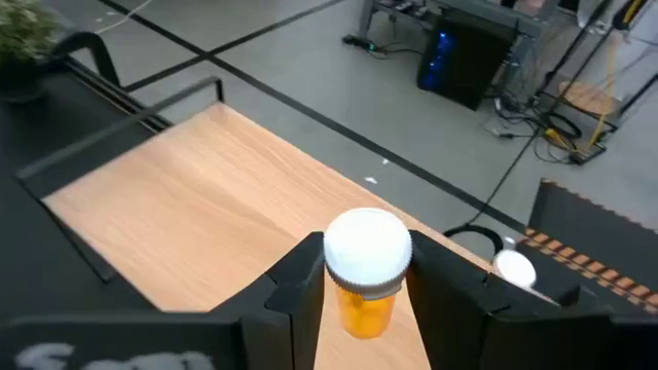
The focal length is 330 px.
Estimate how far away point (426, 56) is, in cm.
224.1
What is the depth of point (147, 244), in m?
0.26
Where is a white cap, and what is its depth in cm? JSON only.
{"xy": [512, 266], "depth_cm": 22.4}
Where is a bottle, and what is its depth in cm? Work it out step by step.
Pixel: (366, 234)
Edge pixels: (329, 273), (404, 273)
Apparent span = 404 - 329 = 75 px
True span: about 2.0 cm
Depth = focal length * true span / apparent span = 330 * 2.0 / 75 = 8.8 cm
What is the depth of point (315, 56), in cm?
244.6
